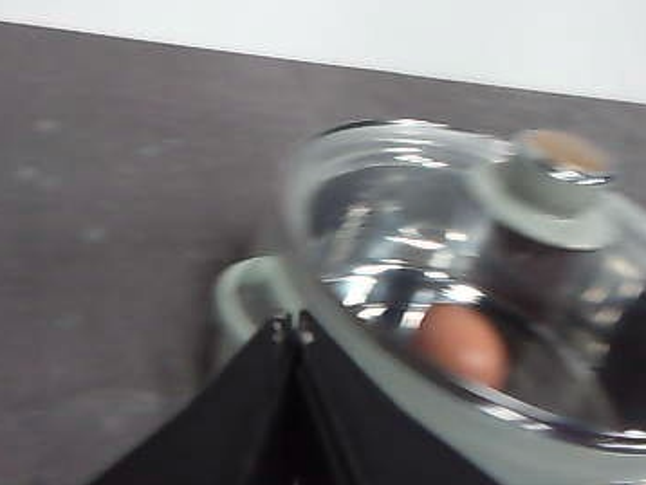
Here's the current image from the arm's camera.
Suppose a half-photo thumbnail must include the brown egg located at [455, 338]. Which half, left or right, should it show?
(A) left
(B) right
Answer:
(B)
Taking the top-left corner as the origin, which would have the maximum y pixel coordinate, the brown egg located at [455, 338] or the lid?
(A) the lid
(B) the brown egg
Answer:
(B)
